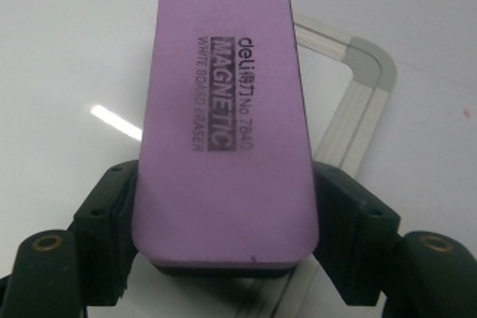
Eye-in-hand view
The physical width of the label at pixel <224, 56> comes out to 1.7 cm.
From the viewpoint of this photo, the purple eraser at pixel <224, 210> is 8.3 cm away.
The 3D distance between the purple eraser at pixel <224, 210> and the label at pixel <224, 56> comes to 5.1 cm.
